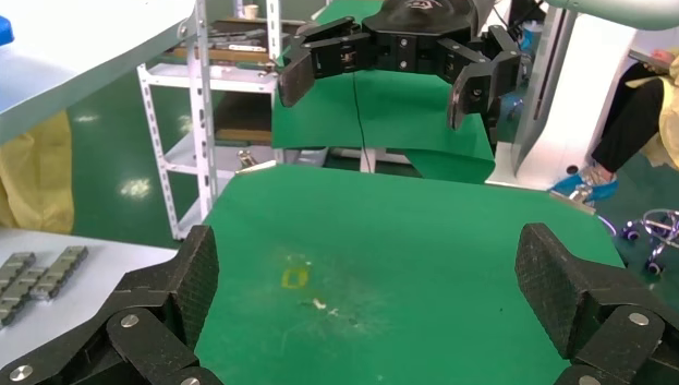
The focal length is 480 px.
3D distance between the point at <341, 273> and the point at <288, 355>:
13.6 cm.
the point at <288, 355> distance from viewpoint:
47.0 cm.
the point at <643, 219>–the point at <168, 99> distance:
246.9 cm.
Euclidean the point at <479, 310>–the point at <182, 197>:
164.5 cm.
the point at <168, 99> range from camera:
274.9 cm.
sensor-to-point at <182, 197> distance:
196.5 cm.
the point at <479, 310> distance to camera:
54.0 cm.
